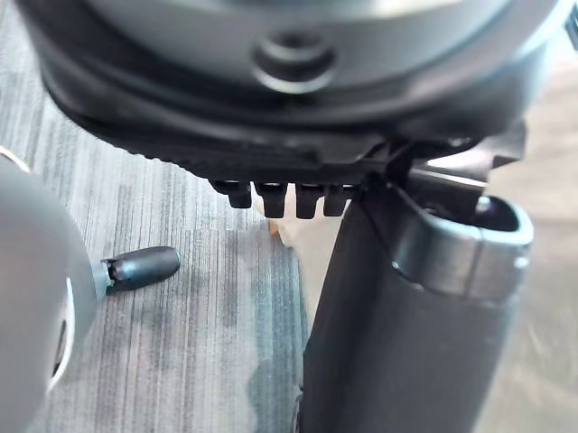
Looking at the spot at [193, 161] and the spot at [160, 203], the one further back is the spot at [160, 203].
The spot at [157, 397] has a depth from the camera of 52.7 cm.
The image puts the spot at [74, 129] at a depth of 55.2 cm.
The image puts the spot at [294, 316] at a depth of 63.2 cm.
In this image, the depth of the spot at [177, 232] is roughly 58.1 cm.
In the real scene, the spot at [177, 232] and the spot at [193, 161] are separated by 56.5 cm, point to point.
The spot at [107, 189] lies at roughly 55.3 cm from the camera.
